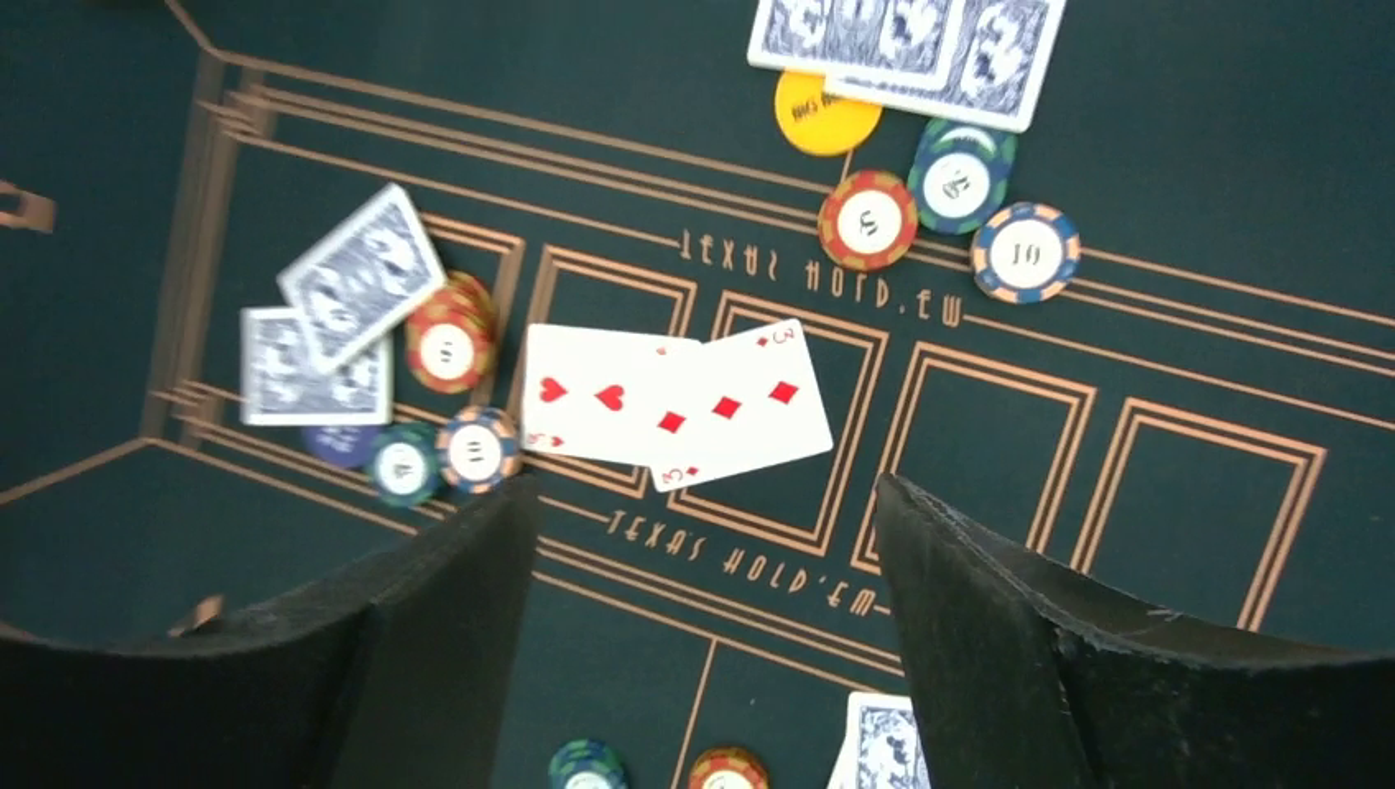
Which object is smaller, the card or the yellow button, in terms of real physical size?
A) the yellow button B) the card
A) the yellow button

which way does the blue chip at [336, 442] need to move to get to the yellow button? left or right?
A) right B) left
A) right

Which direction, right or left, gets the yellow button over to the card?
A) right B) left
B) left

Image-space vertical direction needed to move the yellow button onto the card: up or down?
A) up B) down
B) down

